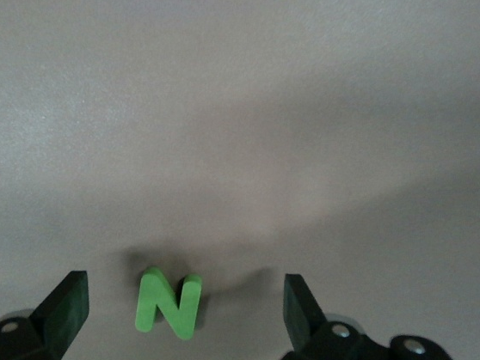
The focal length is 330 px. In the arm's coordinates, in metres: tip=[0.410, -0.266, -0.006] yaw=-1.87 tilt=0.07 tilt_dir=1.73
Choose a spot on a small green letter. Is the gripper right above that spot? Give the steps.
Small green letter: at (156, 290)
Spot straight below the gripper: (186, 289)
Gap right in the picture ~ -0.014 m
Gap up in the picture ~ 0.002 m
Picture right, in the arm's axes = (cos(yaw), sin(yaw)) = (cos(-1.87), sin(-1.87)) = (-0.295, -0.956)
Picture up, in the arm's axes = (-sin(yaw), cos(yaw)) = (0.956, -0.295)
Move = gap right * picture right + gap up * picture up = -0.014 * (-0.295, -0.956) + 0.002 * (0.956, -0.295) = (0.006, 0.013) m
New position = tip + move = (0.410, -0.266) + (0.006, 0.013) = (0.416, -0.253) m
Length of the move = sqrt(0.006**2 + 0.013**2) = 0.014 m
Lined up (within 0.02 m)? 0.014 < 0.02, so yes
